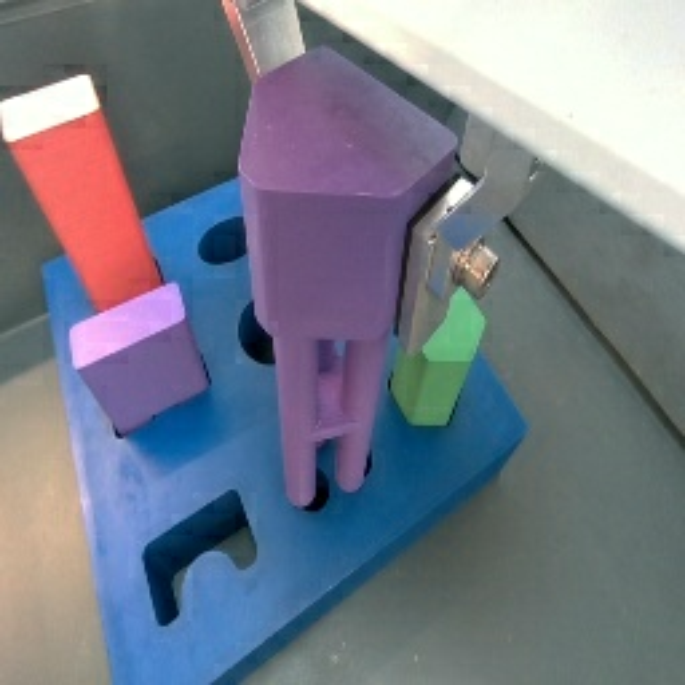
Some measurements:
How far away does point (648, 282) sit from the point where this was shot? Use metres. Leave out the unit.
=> 0.304
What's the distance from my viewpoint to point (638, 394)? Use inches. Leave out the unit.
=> 12.1
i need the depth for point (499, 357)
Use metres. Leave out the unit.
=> 0.319
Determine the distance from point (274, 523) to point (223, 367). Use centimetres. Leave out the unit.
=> 7.8
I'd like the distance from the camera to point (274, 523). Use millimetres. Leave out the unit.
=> 211
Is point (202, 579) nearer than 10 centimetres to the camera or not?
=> No
